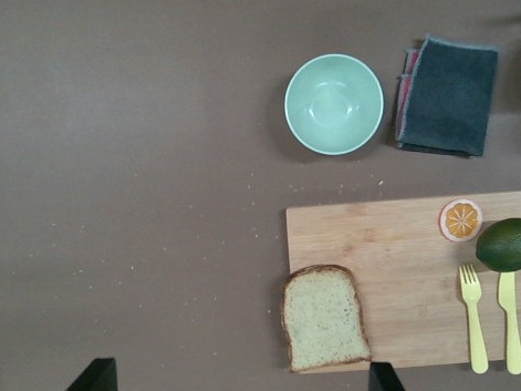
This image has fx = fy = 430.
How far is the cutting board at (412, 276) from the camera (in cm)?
61.1
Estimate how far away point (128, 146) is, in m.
0.585
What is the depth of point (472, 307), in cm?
58.1
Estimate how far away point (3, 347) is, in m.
0.631
